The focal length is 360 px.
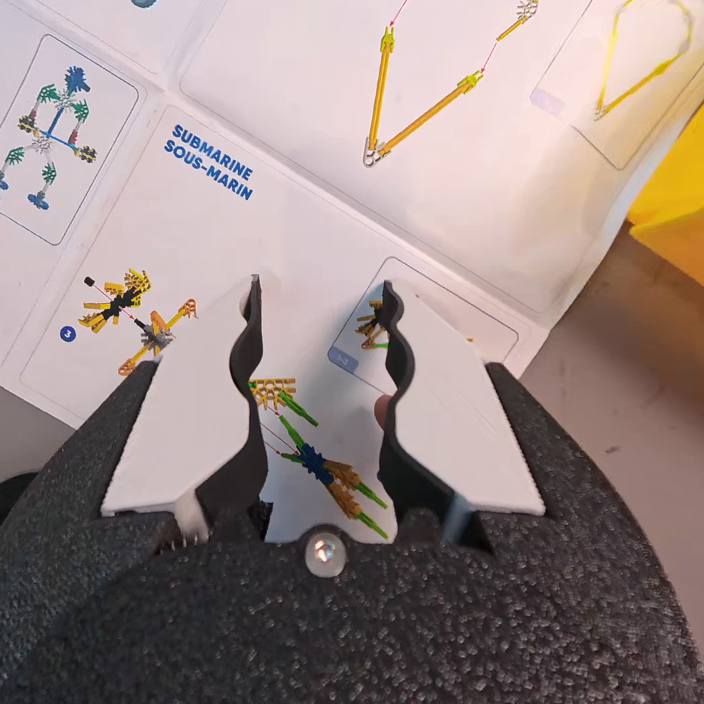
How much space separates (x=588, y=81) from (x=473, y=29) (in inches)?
1.97

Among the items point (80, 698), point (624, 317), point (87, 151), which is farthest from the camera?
point (624, 317)

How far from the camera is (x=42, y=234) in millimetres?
141

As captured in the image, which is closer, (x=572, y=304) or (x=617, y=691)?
(x=617, y=691)

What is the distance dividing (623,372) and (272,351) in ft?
0.486

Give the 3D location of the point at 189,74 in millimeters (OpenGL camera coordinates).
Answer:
(-67, 114, -135)

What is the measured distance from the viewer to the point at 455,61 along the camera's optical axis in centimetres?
14.0

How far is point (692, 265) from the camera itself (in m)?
0.129

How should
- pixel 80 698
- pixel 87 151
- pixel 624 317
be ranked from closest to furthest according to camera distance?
pixel 80 698 → pixel 87 151 → pixel 624 317

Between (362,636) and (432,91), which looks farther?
(432,91)

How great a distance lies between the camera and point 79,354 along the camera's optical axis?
0.150 metres

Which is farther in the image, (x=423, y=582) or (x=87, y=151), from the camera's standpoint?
(x=87, y=151)

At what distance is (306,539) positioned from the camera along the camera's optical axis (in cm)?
5.9

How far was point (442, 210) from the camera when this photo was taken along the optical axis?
149 millimetres

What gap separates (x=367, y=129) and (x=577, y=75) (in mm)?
86

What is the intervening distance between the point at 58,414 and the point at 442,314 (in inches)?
6.82

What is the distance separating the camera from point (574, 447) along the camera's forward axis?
0.078 metres

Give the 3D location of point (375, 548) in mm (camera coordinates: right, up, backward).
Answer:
(3, -28, -56)

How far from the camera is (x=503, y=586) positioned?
53mm

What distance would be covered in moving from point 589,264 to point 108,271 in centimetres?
20.2

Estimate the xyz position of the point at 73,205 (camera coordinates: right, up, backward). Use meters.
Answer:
(-0.118, 0.062, -0.140)

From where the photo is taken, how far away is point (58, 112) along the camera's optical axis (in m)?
0.134

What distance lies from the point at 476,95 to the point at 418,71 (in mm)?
25
